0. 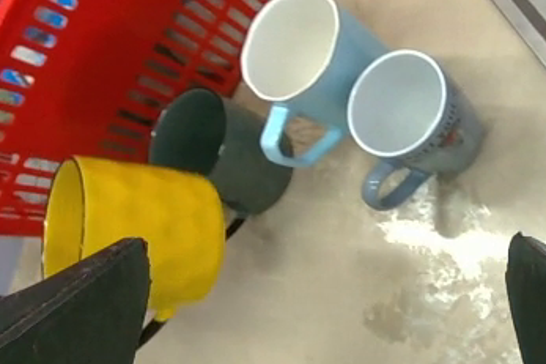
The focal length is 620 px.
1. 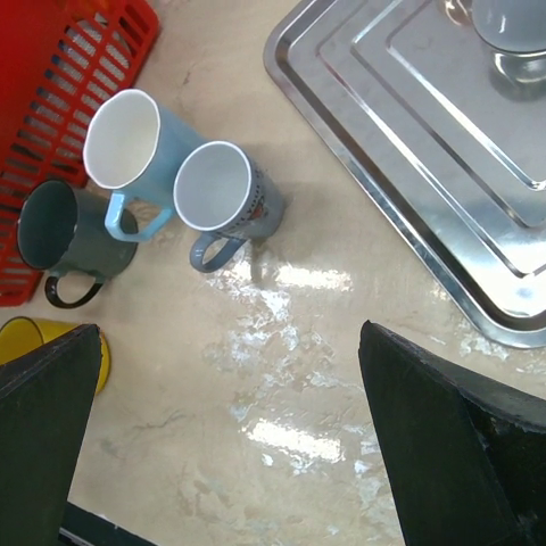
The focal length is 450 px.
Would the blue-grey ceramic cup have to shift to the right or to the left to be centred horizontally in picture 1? Right.
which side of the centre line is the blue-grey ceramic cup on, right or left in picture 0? Right.
